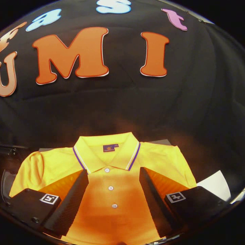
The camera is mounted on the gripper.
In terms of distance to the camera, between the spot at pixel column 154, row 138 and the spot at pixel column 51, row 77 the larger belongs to the spot at pixel column 154, row 138.
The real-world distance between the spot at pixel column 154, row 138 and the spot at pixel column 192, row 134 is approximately 466 millimetres.
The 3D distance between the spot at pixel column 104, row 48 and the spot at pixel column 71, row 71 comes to 215 millimetres.
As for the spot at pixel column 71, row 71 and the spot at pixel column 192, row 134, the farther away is the spot at pixel column 192, row 134.
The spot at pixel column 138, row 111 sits 707 millimetres from the camera.
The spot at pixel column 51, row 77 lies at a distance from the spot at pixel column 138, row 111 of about 562 millimetres.
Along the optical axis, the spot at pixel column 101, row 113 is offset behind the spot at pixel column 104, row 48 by 217 millimetres.
